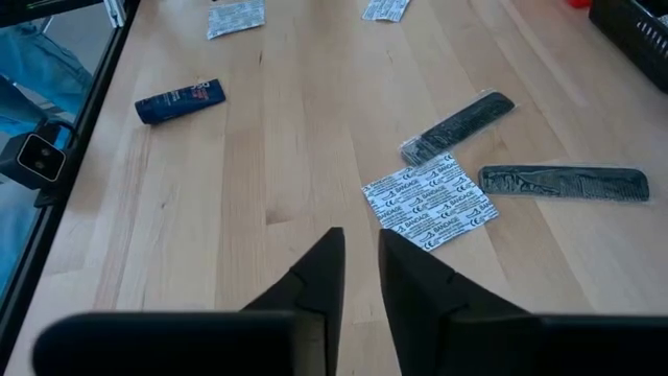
- What's the camera depth reading for the printed packet seen at (428, 204)?
Options: 29.9cm | 14.8cm | 7.3cm
- 29.9cm
- depth from camera for the surface at (398, 168)
Options: 10.8cm | 56.4cm | 32.5cm | 18.7cm
- 32.5cm
- From where this photo was taken, how far away is the surface at (201, 180)?
Options: 19.1cm | 35.9cm | 5.4cm | 10.2cm
- 35.9cm
- What's the z-distance of the surface at (508, 259) from the camera?
Options: 67.0cm | 26.2cm | 41.9cm | 16.4cm
- 26.2cm
- Say the depth of the surface at (300, 73).
Options: 88.9cm | 42.5cm
- 42.5cm
